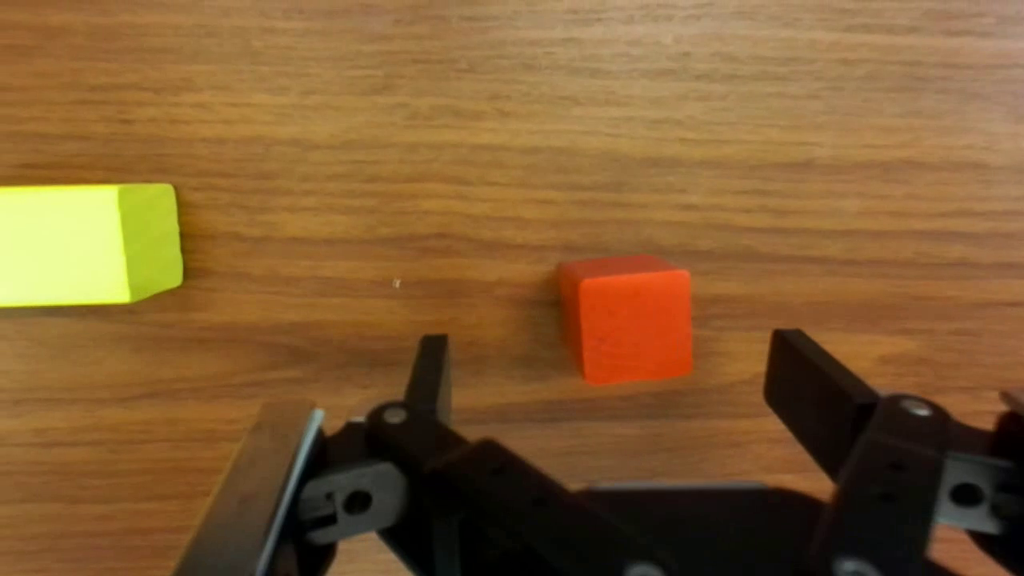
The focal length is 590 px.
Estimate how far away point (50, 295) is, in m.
0.14
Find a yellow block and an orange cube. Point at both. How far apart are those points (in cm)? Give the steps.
Yellow block: pixel (90, 237), depth: about 14.1 cm
Orange cube: pixel (624, 290), depth: about 15.0 cm
Difference across the image: about 13.0 cm
Depth difference = 15.0 - 14.1 = 0.9 cm
Total distance = sqrt(difference across the image^2 + depth difference^2) = sqrt(13.0^2 + 0.9^2) = 13.0 cm
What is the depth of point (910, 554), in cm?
7.1
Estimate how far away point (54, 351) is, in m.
0.17
